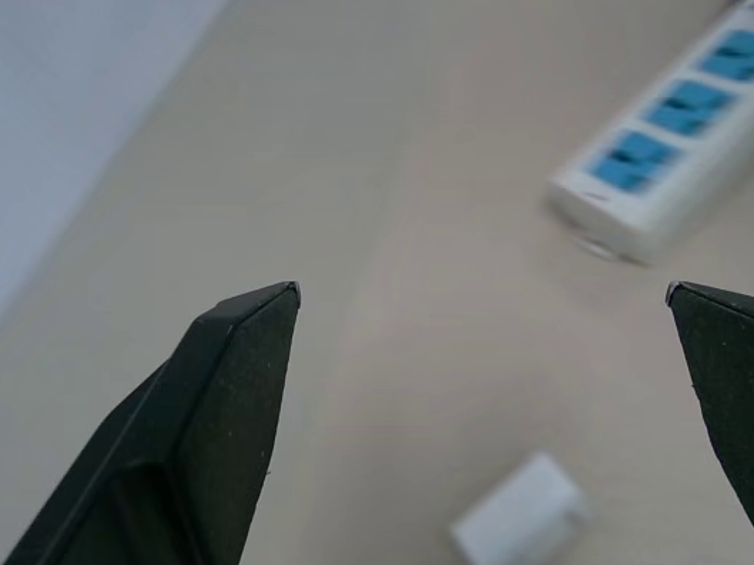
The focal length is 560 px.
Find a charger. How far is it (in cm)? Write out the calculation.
Pixel: (522, 530)
Opposite edges: (494, 490), (552, 560)
Apparent size = sqrt((552 - 494)^2 + (560 - 490)^2) = 91 px
Real size: about 3.3 cm
Distance from the camera = focal length * real size / apparent size = 560 * 3.3 / 91 = 20.3 cm
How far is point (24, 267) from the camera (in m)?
0.53
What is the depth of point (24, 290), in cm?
53.7
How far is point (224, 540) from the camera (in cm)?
6.9
